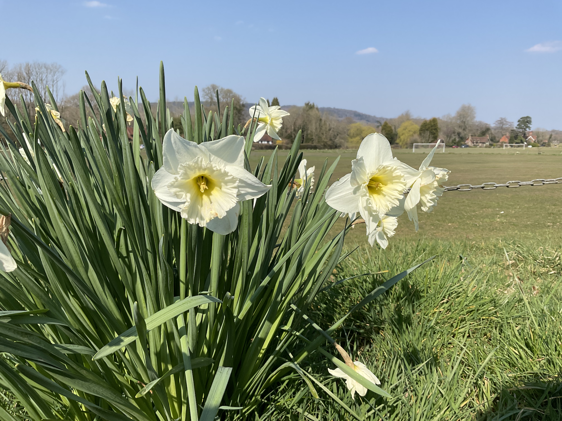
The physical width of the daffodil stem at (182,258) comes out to 0.006 meters.
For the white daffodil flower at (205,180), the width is 0.085 meters.
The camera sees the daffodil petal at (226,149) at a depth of 0.361 meters.
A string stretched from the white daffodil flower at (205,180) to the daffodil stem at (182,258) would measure 0.108 meters.
